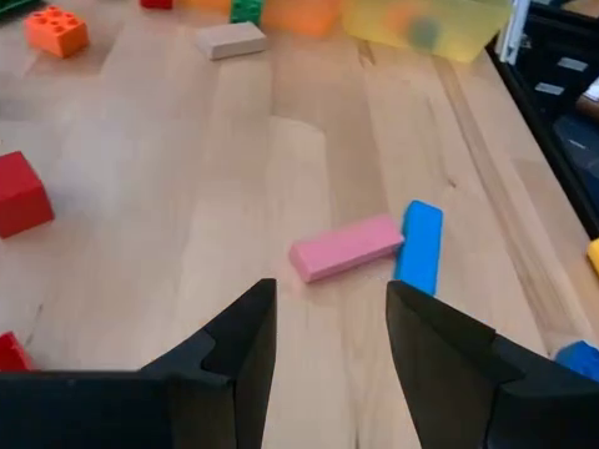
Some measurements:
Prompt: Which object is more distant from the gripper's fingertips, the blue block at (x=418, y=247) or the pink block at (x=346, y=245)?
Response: blue block

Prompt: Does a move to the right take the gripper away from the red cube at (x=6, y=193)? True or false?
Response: true

